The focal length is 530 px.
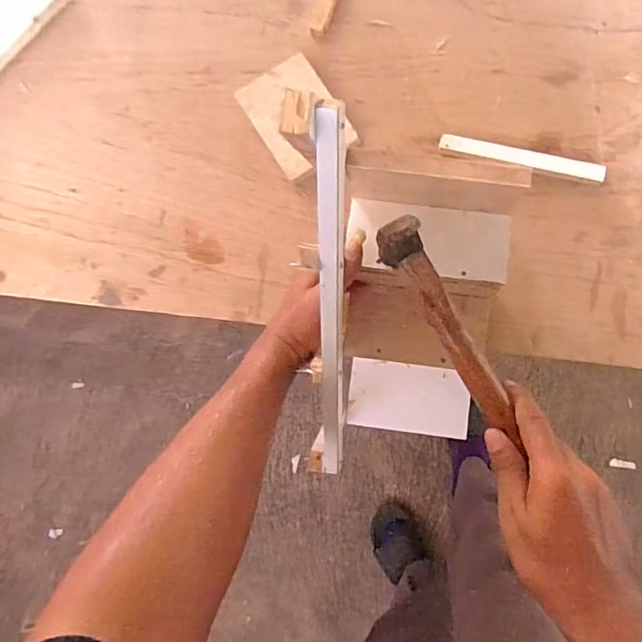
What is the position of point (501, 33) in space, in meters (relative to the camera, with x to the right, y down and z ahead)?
(0.208, -0.330, 0.560)

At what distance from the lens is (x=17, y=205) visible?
2.037ft

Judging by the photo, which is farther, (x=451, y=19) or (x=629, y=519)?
(x=629, y=519)

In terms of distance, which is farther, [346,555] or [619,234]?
[346,555]

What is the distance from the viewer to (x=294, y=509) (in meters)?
1.269

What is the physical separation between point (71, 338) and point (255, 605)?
74.3cm

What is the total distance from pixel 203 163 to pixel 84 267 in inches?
6.84

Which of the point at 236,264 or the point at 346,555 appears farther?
the point at 346,555

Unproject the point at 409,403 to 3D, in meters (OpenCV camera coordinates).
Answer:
(0.113, 0.100, 0.651)

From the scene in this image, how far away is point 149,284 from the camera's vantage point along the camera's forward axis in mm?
608

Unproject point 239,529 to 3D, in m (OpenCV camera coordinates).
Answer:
(-0.055, 0.147, 0.396)

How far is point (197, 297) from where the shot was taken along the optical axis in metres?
0.592

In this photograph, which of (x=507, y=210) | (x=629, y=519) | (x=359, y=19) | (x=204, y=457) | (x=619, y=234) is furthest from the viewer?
(x=629, y=519)

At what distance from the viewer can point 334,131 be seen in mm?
305

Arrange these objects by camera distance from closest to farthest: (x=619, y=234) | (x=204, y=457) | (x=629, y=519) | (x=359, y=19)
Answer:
(x=204, y=457) < (x=619, y=234) < (x=359, y=19) < (x=629, y=519)

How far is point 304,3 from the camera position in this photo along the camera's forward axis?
1.957 feet

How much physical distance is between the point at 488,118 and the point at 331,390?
0.354 m

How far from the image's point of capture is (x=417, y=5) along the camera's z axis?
57.9cm

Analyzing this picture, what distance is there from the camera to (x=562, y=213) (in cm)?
53.9

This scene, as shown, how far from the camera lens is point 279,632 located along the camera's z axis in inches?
49.36

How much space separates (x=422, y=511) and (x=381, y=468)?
134mm

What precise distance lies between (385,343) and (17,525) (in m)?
1.174

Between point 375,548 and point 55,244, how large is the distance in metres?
0.964
